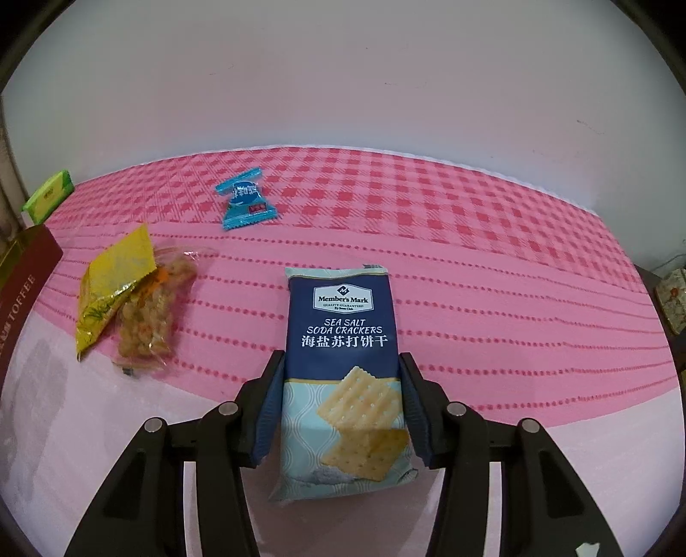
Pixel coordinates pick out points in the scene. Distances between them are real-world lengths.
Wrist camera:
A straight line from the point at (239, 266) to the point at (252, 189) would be 6.8 centimeters long.
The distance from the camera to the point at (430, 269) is 16.9 centimeters.
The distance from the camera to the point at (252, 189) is 19.0 centimeters.
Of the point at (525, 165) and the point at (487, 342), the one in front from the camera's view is the point at (487, 342).
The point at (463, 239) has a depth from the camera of 19.2 centimeters.
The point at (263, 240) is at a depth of 18.4 centimeters.
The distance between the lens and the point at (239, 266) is 16.8 centimeters.
